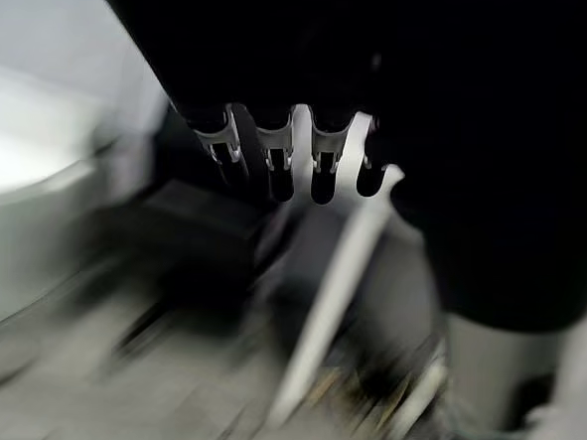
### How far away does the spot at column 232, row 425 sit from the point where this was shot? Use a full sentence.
In camera coordinates, the spot at column 232, row 425 has a depth of 0.771 m.

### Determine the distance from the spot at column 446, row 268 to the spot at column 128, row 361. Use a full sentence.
The segment joining the spot at column 446, row 268 and the spot at column 128, row 361 has a length of 0.961 m.

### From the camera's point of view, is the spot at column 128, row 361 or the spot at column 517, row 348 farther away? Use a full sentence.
For the spot at column 517, row 348 versus the spot at column 128, row 361, the deeper object is the spot at column 128, row 361.

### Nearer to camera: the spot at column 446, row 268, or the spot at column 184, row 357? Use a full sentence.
Between the spot at column 446, row 268 and the spot at column 184, row 357, the one that comes first in depth is the spot at column 446, row 268.

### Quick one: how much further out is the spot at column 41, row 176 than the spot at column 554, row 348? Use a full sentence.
The additional distance from the camera to the spot at column 41, row 176, beyond the spot at column 554, row 348, is 0.751 m.

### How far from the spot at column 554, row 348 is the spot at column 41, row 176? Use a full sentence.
The distance separating the spot at column 41, row 176 and the spot at column 554, row 348 is roughly 1.084 m.

